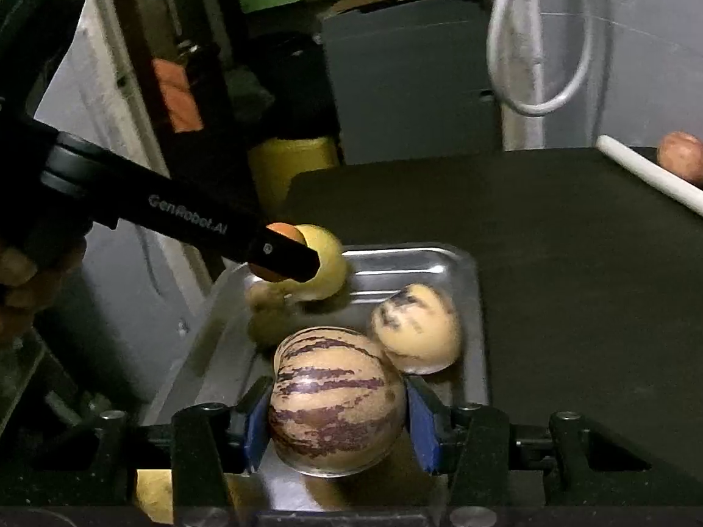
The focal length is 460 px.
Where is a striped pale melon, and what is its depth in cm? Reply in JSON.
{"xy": [336, 409], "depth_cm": 11.8}
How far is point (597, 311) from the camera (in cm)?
28.7
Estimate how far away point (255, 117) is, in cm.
163.8
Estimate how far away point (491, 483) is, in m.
0.066
